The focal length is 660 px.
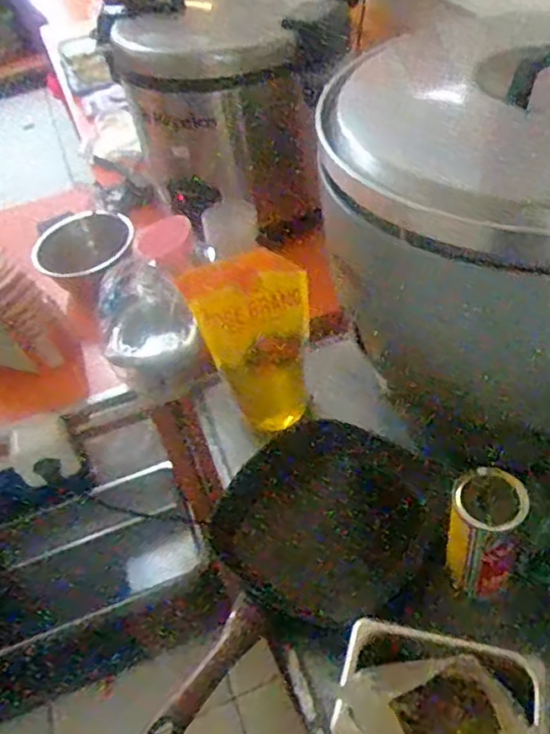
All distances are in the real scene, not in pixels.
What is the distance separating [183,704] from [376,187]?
51.5 centimetres

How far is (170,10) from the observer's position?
1.084 meters

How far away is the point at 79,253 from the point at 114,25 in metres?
0.360

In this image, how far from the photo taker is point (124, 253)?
1.079 meters

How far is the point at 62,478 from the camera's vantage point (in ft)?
3.235

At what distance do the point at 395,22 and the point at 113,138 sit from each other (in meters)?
0.695

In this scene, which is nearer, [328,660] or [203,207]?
[328,660]

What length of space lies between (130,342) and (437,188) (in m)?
0.493

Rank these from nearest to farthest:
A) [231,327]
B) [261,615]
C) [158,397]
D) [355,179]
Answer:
[355,179] → [261,615] → [231,327] → [158,397]

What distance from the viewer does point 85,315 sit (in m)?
1.027

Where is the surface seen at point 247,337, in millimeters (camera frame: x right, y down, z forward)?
(-31, -35, 776)

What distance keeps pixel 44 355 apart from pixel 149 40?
515mm

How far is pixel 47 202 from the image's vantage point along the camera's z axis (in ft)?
4.434

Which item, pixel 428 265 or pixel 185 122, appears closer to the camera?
pixel 428 265

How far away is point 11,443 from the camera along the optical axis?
94.4 cm

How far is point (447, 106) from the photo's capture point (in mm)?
754

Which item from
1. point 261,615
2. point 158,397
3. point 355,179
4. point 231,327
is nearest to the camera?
point 355,179

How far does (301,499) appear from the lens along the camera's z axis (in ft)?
2.433

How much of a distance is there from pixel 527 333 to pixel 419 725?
370mm

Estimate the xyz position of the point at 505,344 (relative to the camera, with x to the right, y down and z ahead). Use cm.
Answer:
(23.7, -2.3, 65.9)

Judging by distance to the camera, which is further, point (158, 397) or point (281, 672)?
point (158, 397)

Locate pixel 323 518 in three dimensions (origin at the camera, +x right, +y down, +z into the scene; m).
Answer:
(0.055, 0.167, 0.726)

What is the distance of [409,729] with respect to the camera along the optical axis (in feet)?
1.664
